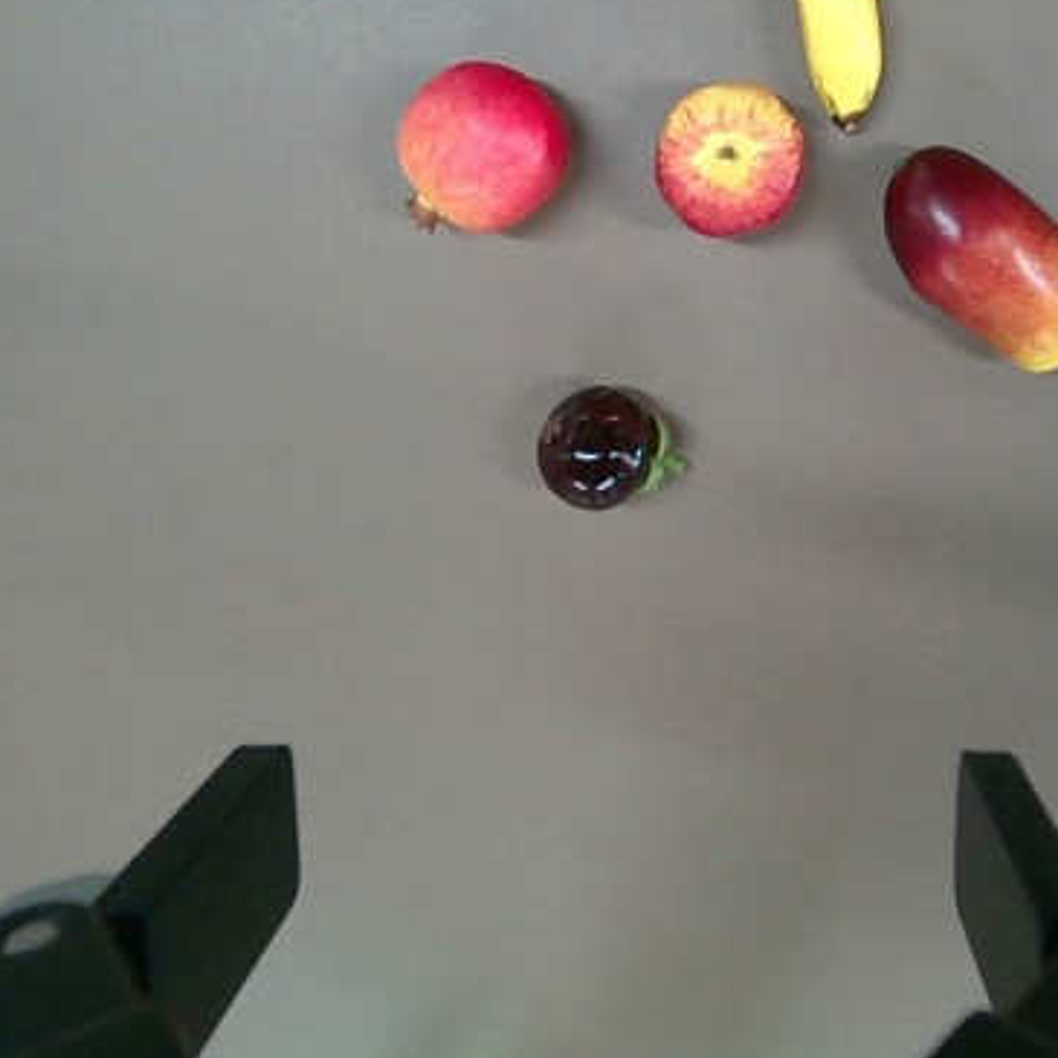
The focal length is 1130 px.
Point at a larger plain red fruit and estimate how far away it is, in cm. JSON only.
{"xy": [981, 250], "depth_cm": 51.3}
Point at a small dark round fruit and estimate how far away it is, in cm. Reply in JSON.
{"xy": [607, 453], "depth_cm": 54.9}
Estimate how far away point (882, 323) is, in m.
0.579
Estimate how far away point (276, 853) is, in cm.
14.7
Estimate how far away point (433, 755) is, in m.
0.644
